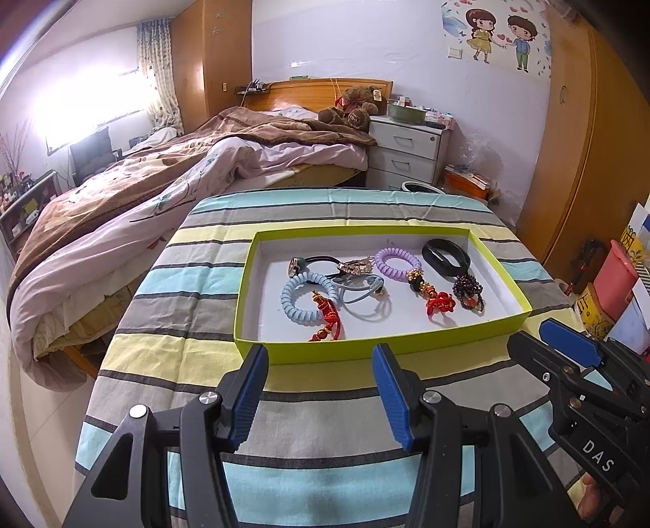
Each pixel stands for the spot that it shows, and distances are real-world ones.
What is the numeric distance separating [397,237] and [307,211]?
15.2cm

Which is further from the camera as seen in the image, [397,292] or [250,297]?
[397,292]

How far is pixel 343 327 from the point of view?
0.216m

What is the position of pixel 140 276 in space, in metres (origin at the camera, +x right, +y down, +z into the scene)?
(-0.495, -0.022, 0.550)

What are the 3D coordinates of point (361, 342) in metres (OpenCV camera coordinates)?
(0.027, 0.041, 0.172)

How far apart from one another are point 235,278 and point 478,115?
5.644 ft

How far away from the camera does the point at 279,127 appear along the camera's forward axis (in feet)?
3.726

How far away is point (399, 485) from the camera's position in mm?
120

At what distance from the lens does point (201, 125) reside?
66.03 inches

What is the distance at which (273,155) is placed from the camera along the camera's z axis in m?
0.888

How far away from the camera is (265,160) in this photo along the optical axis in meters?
0.855

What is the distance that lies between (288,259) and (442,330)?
18.5 centimetres

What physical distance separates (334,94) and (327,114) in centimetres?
49.2

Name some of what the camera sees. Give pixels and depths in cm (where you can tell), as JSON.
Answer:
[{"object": "striped tablecloth", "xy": [325, 438], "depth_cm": 14.9}, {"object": "blue coil band", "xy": [302, 298]}, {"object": "bed", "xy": [162, 194], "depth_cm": 55.1}, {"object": "white nightstand", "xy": [406, 150], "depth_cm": 112.3}, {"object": "red container", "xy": [616, 280]}, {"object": "lime-green tray", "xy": [496, 325], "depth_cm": 18.7}]

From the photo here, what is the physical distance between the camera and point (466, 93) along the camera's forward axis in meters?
1.029

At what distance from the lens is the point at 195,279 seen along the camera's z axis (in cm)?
25.7

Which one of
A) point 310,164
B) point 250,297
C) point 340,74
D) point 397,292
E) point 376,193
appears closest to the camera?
point 250,297

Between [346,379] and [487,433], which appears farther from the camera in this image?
[346,379]
